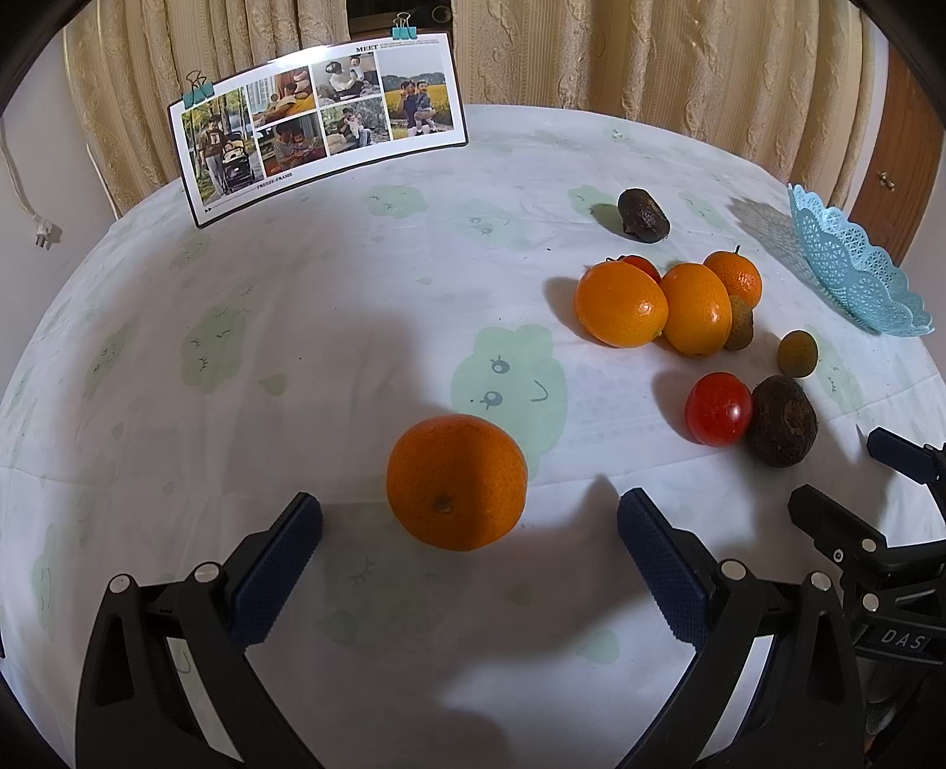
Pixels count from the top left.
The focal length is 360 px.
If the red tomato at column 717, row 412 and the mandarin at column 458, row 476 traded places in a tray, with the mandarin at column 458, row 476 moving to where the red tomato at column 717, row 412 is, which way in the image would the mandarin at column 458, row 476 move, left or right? right
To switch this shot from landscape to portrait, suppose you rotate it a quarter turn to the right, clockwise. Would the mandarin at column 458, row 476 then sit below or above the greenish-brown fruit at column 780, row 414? above
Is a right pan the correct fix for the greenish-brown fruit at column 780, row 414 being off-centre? yes
